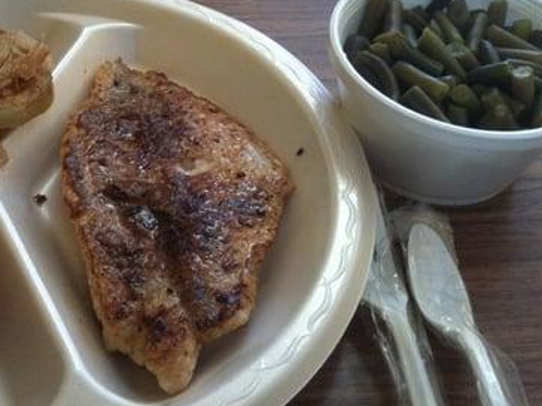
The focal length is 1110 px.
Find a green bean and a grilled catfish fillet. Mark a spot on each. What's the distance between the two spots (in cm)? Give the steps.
Green bean: at (420, 81), depth ≈ 46.1 cm
Grilled catfish fillet: at (169, 217), depth ≈ 45.1 cm
Gap across the image ≈ 11.9 cm
Depth gap = 46.1 - 45.1 = 1.0 cm
Total distance = √(gap across the image² + depth gap²) = √(11.9² + 1.0²) = 11.9 cm
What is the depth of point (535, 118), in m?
0.452
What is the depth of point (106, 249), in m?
0.444
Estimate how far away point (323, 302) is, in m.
0.415
